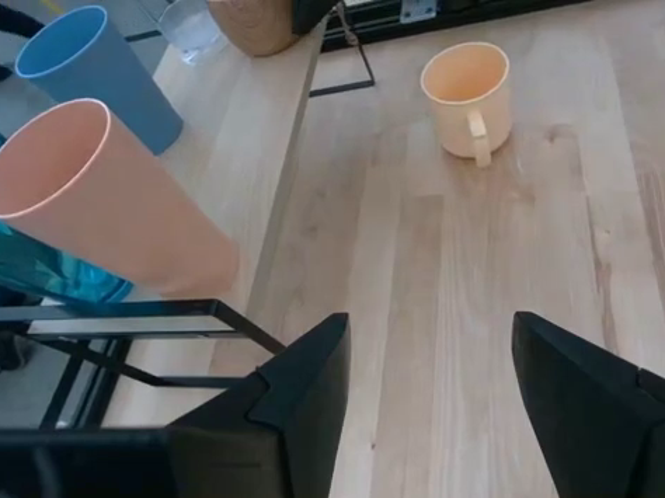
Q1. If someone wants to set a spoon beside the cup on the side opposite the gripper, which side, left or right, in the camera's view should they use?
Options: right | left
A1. right

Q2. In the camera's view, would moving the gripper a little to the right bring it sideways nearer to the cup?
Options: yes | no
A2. yes

